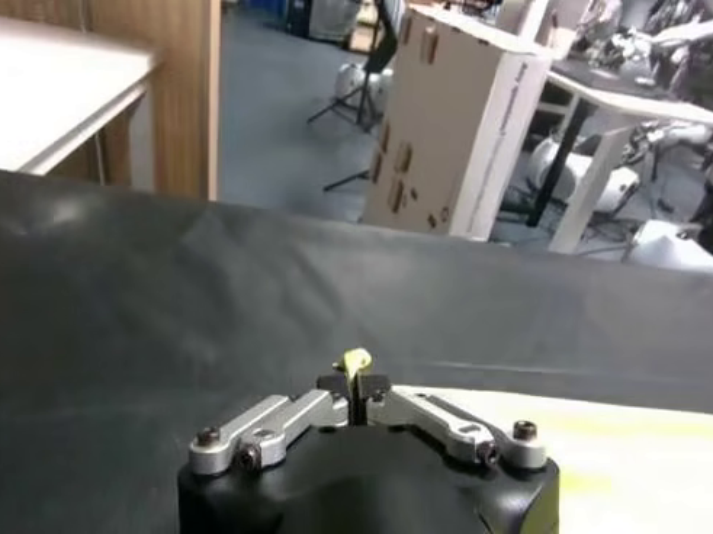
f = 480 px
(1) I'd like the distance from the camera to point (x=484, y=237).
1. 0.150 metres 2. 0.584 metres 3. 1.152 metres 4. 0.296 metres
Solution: 3
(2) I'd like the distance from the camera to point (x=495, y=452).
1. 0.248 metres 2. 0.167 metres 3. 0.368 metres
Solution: 2
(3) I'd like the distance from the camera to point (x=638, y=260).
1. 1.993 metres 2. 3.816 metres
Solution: 1
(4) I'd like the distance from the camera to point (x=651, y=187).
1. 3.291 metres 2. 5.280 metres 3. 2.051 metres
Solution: 1
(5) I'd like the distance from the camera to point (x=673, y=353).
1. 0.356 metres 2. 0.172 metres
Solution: 1
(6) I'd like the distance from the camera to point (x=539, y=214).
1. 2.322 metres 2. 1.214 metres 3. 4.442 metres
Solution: 1
